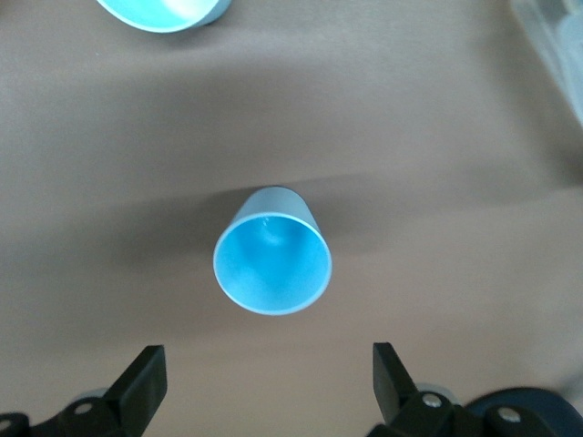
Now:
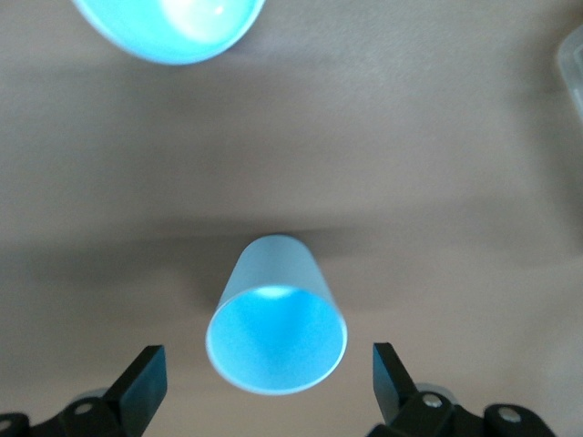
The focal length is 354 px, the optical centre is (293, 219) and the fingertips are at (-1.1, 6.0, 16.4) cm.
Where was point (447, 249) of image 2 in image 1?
[431, 193]
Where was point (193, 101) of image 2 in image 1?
[191, 73]
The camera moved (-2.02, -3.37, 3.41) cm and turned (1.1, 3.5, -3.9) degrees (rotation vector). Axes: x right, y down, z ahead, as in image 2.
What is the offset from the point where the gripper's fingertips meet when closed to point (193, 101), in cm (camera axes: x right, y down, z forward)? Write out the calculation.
Match in image 1: (191, 73)
Lens distortion: small
With the camera's turn undone = (191, 73) rotated by (-1.1, -3.5, 3.9) degrees = (178, 71)
Parallax in y = 71 - 101 = -30 px
Pixels from centre = 71 - 219 = -148 px
Depth = (focal length × move down - pixels from centre × move ahead) / parallax = (354 × (-3.37) - (-148) × 3.41) / (-30) = (-1192.98 - (-504.68)) / (-30) = -688.3 / (-30) = 22.9 cm
Right of the camera = (x - centre x) × depth / focal length = (193 - 293) × 22.9 / 354 = -6.5 cm
Down from the camera = (y - centre y) × depth / focal length = (101 - 219) × 22.9 / 354 = -7.6 cm
Offset = (right, down, depth) - fingertips = (-6.5, -7.6, 22.9) - (-1.1, 6.0, 16.4) = (-5.4, -13.6, 6.5) cm
Between the fingers? no
